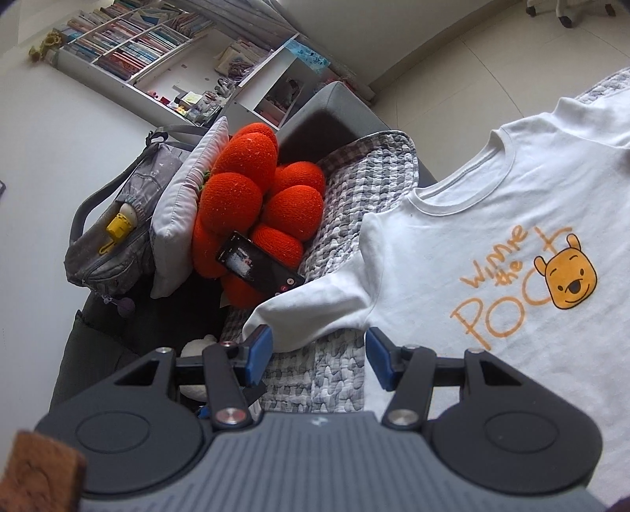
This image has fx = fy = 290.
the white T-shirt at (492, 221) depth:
10.0 in.
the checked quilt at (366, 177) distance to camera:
22.7 in.
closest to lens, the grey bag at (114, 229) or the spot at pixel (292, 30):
The grey bag at (114, 229).
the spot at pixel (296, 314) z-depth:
16.3 in.
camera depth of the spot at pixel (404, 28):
54.5 in.
